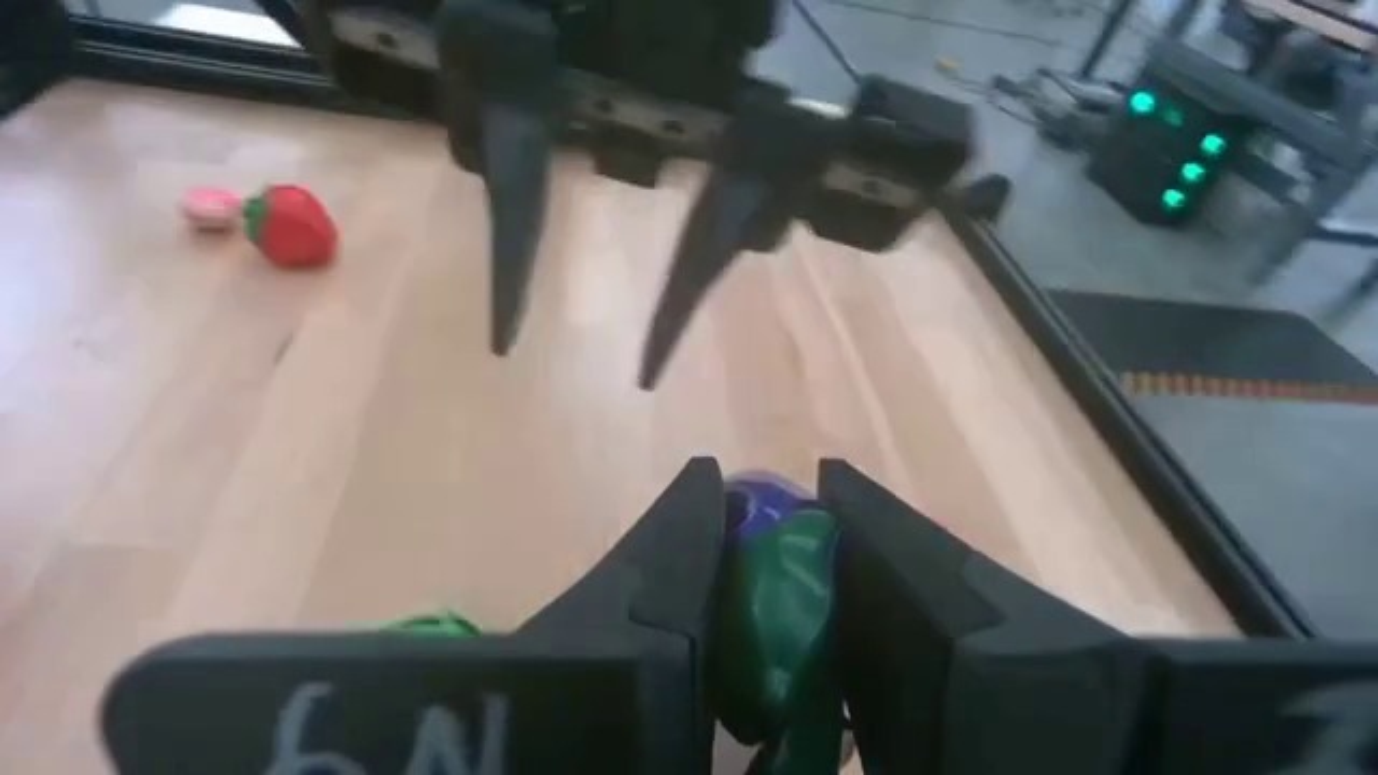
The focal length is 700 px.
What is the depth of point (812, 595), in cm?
7.9
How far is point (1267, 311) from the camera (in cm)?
257.2
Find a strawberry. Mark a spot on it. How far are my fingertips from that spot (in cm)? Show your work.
Where the fingertips would meet: pixel (754, 500), depth ≈ 10.9 cm
Strawberry: pixel (289, 224), depth ≈ 39.0 cm
Forward = object depth - fingertip depth = 39.0 - 10.9 = 28.1 cm
Right of the fingertips ≈ -23.4 cm
Down from the fingertips ≈ -10.6 cm
Total distance = sqrt(forward^2 + right^2 + down^2) = sqrt(28.1^2 + (-23.4)^2 + (-10.6)^2) = 38.1 cm
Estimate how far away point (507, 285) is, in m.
0.192
